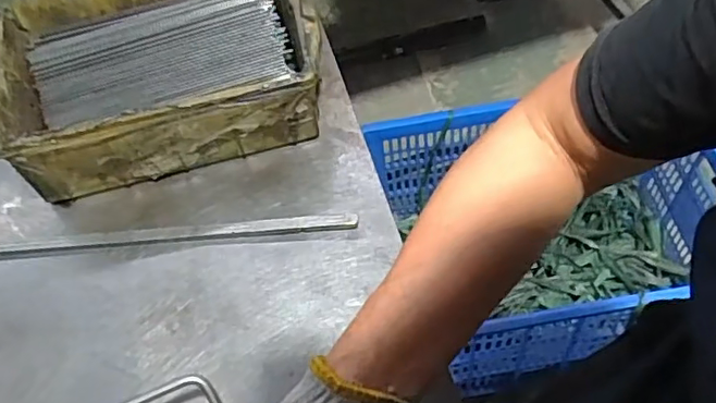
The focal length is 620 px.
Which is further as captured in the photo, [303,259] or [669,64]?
[303,259]

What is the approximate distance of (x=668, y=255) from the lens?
112.9 centimetres

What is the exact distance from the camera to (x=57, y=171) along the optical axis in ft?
1.548

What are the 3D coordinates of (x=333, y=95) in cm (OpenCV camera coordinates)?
(-2.0, -9.4, 54.5)

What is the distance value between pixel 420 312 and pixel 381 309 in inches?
0.82

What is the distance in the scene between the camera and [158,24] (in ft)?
1.753

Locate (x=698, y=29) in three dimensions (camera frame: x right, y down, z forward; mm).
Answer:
(149, -75, 261)

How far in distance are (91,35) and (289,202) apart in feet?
0.754

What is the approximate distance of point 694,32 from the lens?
263mm

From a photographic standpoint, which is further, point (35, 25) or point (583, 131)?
point (35, 25)

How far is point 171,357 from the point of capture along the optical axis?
0.421 meters

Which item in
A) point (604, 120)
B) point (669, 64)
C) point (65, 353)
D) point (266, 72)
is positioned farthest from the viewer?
point (266, 72)

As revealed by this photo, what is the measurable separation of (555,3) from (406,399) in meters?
1.449

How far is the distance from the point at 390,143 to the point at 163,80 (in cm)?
60.1

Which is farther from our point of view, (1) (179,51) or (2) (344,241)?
(1) (179,51)

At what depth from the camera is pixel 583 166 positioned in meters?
0.349

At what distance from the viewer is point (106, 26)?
53.8 centimetres

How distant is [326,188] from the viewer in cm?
48.9

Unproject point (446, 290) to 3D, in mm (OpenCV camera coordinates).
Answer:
(49, 48, 332)

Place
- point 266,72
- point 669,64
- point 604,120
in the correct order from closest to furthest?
1. point 669,64
2. point 604,120
3. point 266,72

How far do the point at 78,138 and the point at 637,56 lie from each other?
1.205 feet

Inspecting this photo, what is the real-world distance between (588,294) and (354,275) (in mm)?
748

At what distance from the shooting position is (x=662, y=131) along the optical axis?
0.295 m
